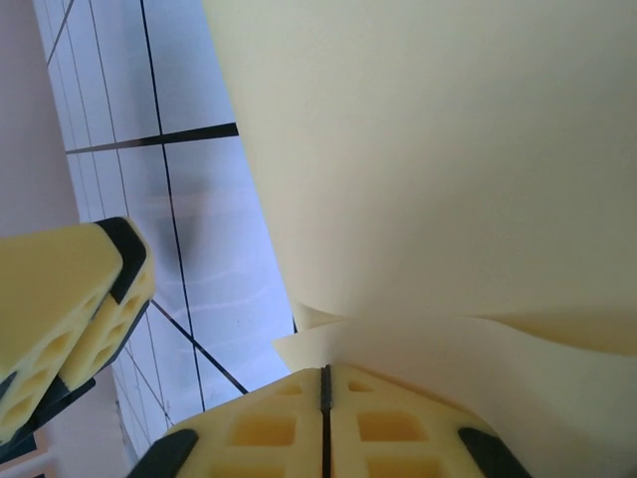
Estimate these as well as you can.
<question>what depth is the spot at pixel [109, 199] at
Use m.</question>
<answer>about 0.309 m</answer>
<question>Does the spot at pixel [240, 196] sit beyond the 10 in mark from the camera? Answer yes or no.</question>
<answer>no</answer>
